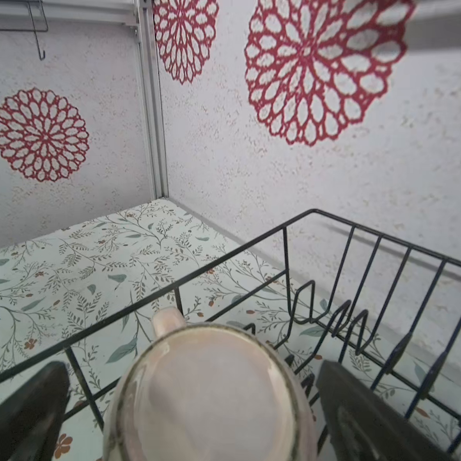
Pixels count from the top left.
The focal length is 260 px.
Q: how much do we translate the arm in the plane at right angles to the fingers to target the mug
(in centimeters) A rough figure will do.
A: right: 1 centimetre; down: 2 centimetres
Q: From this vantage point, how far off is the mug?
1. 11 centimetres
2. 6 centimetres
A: 1.
